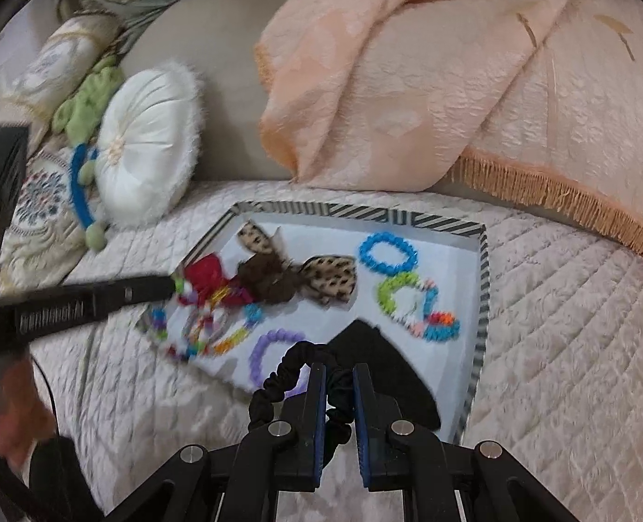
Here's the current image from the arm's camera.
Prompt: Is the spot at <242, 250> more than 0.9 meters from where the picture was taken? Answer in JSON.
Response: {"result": false}

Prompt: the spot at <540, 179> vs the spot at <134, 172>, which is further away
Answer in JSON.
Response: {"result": "spot at <134, 172>"}

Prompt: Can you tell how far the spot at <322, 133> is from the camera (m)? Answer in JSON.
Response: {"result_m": 0.392}

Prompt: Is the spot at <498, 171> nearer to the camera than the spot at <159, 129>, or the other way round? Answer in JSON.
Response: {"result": "spot at <498, 171>"}

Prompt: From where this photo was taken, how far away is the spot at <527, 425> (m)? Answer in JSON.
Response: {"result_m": 0.147}

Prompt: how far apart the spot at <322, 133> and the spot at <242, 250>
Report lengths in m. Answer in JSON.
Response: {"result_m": 0.204}

